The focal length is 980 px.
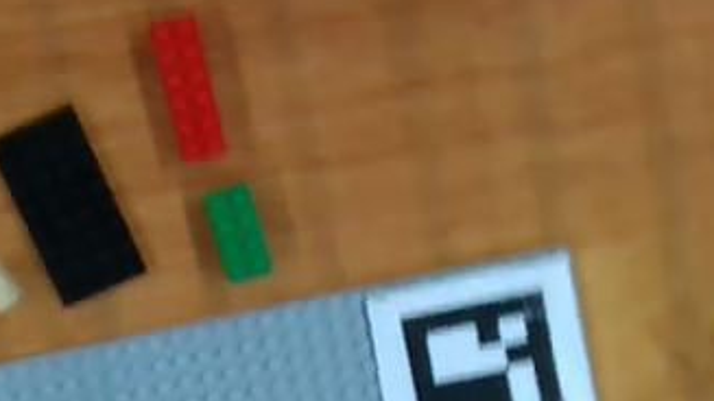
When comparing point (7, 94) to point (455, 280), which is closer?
point (7, 94)

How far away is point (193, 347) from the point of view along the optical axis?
0.357 meters

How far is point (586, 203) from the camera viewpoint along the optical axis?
0.370 meters

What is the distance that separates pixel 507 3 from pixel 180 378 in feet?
0.585

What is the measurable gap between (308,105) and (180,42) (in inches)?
2.01

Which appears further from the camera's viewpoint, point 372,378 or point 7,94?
point 372,378

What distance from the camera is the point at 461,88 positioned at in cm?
35.8

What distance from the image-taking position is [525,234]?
36.8 centimetres

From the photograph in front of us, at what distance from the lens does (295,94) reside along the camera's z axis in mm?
350

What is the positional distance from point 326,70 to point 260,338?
0.329 feet

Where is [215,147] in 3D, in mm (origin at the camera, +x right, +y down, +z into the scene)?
(-50, -19, 349)

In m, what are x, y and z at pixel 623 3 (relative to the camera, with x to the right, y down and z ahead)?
(0.093, -0.069, 0.361)

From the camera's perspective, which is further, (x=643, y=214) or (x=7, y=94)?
(x=643, y=214)

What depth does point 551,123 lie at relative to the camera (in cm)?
36.4

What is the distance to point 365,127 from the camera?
35.6 centimetres

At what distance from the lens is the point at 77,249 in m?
0.346

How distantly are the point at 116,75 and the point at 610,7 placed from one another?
175 millimetres

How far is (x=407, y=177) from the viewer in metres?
0.360

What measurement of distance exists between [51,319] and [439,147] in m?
0.154

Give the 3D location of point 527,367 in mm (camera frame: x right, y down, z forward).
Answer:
(61, 61, 372)

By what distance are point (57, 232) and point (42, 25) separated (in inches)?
2.91
